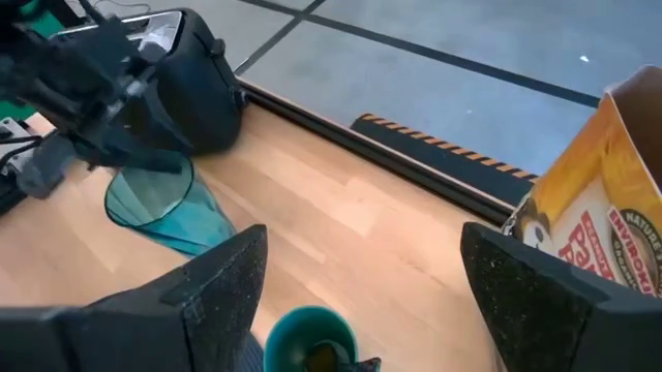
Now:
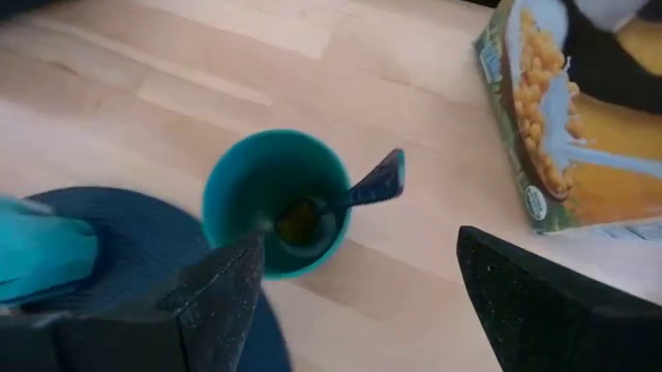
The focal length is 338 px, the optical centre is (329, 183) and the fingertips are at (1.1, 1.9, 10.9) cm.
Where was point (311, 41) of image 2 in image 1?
[361, 222]
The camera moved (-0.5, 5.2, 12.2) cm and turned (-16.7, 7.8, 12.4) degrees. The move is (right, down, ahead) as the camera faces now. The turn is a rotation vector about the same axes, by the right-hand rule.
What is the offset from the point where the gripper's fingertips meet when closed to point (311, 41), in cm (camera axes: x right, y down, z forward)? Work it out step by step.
Same point in image 1: (361, 222)
Lens distortion: small
With the camera's turn undone = (361, 222) rotated by (16.7, -7.8, -12.4) degrees = (312, 120)
Parallax in y = 120 - 41 = 79 px
Pixels from centre = 120 - 183 = -63 px
Depth = (focal length * move down - pixels from centre * move ahead) / parallax = (338 * 5.2 - (-63) * 12.2) / 79 = (1757.6 - (-768.6)) / 79 = 2526.2 / 79 = 32.0 cm
Right of the camera = (x - centre x) * depth / focal length = (311 - 329) * 32.0 / 338 = -1.7 cm
Down from the camera = (y - centre y) * depth / focal length = (41 - 183) * 32.0 / 338 = -13.4 cm
Offset = (right, down, depth) - fingertips = (-1.7, -13.4, 32.0) - (1.1, 1.9, 10.9) = (-2.8, -15.3, 21.1) cm
Between the fingers? no
